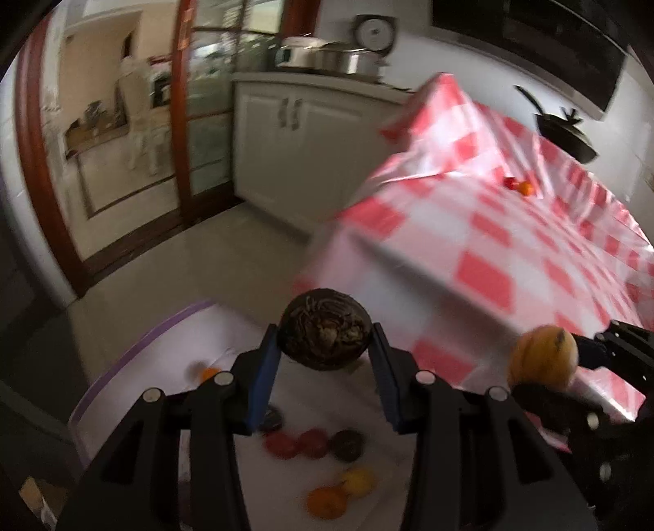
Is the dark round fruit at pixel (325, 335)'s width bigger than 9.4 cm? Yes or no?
No.

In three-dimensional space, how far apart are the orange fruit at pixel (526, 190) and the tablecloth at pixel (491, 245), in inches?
17.2

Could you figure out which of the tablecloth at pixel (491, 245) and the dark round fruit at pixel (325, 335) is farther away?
tablecloth

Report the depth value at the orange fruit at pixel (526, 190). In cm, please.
45.3

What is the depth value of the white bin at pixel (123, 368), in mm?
185

